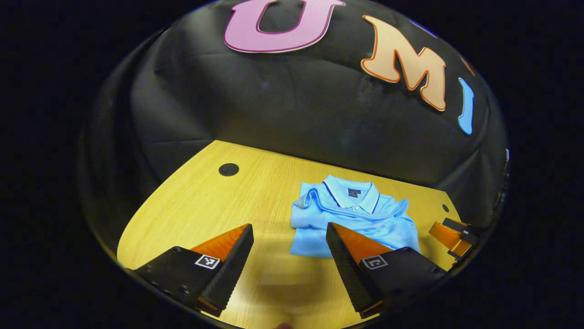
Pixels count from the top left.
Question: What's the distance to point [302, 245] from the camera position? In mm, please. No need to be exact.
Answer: approximately 211 millimeters

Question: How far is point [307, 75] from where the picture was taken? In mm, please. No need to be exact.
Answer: approximately 284 millimeters

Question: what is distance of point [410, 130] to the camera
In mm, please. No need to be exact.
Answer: approximately 315 millimeters

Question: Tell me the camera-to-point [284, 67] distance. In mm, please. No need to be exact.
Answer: approximately 275 millimeters

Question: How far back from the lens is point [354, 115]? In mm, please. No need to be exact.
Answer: approximately 333 millimeters

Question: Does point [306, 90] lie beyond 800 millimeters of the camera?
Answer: no

